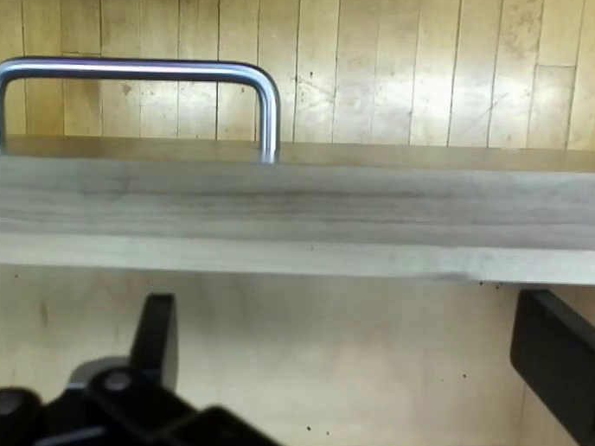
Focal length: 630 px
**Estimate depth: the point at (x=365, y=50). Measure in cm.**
~95.1 cm

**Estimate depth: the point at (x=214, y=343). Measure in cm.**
~27.8 cm

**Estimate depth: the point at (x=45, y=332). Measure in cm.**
~27.1 cm

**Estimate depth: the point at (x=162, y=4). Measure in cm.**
~91.6 cm

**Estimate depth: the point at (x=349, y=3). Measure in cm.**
~93.9 cm

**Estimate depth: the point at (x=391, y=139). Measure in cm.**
~97.6 cm

